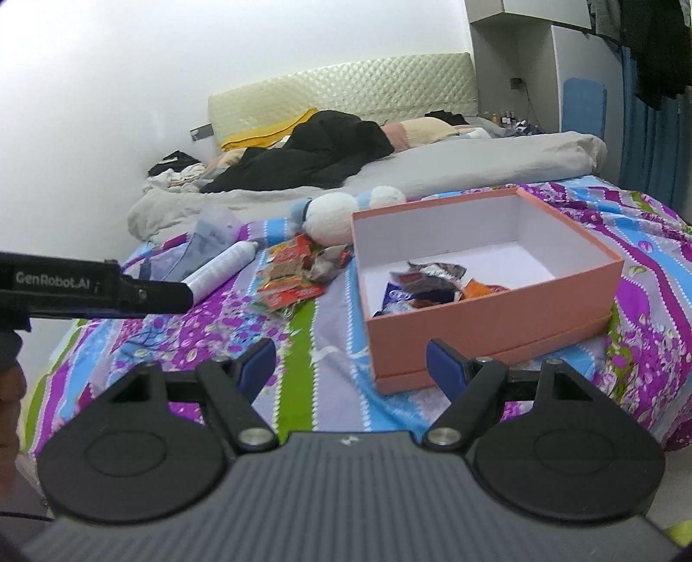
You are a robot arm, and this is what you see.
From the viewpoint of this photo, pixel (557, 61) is 1.39m away.
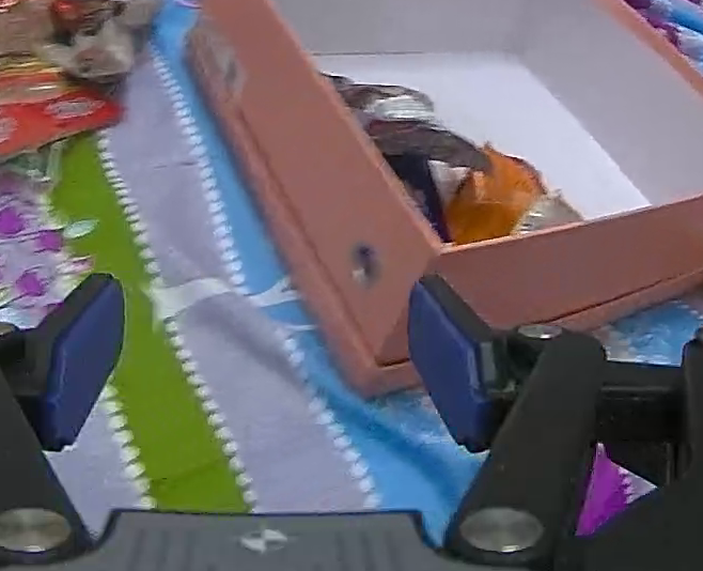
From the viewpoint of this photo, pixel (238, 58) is 0.51m away.
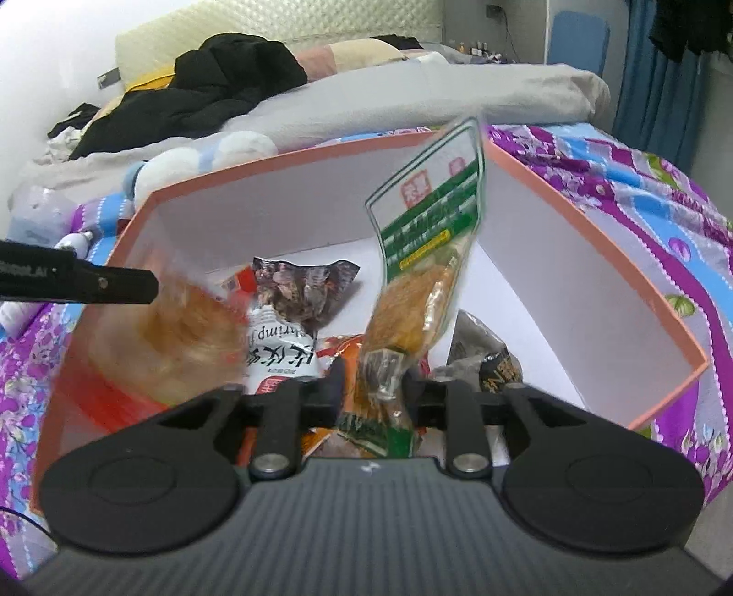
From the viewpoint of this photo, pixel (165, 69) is 1.26m away.
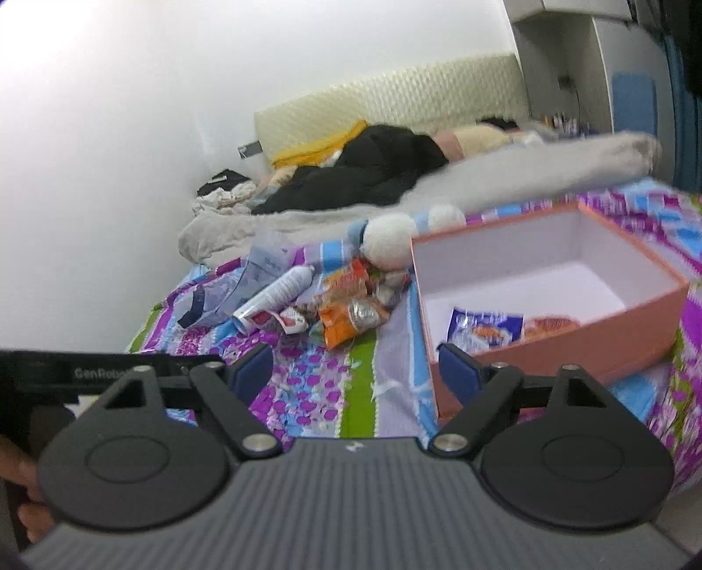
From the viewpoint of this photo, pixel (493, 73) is 1.70m away.
